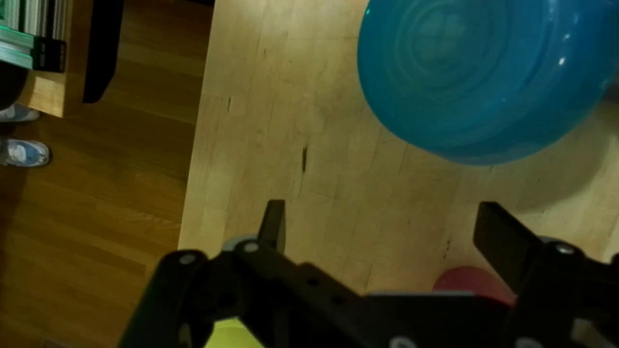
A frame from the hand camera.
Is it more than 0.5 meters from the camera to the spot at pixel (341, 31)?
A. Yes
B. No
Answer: B.
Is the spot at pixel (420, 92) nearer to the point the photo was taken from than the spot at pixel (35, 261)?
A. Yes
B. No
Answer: A.
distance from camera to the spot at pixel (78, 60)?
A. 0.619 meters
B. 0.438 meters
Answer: B.
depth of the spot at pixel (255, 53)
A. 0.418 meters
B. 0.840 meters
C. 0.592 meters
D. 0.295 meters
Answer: D.
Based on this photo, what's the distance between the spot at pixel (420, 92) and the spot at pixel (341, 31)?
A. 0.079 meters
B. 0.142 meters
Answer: B.
